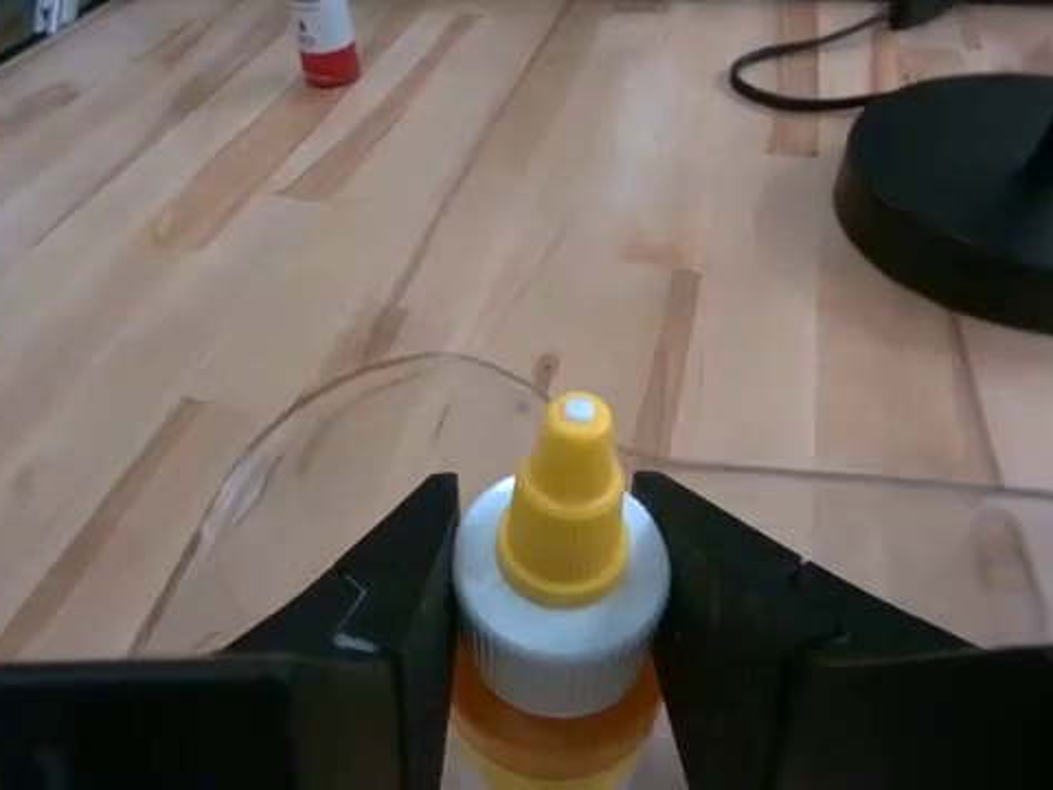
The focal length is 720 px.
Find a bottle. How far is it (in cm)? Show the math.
Pixel: (562, 567)
Opposite edges: (456, 589), (667, 592)
Size in the image = √((667 - 456)² + (592 - 589)²) = 211 px
Actual size ≈ 2.5 cm
Depth = focal length · actual size / size in the image = 720 · 2.5 / 211 = 8.5 cm
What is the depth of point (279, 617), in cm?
6.5
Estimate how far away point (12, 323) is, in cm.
30.3
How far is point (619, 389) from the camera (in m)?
0.250
